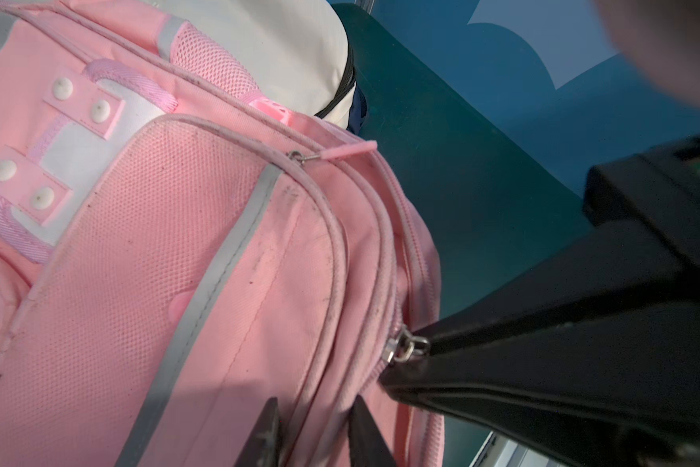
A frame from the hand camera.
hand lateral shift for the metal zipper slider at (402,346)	Right 31 mm
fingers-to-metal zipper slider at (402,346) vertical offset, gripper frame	Up 12 mm
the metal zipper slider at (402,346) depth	96 mm
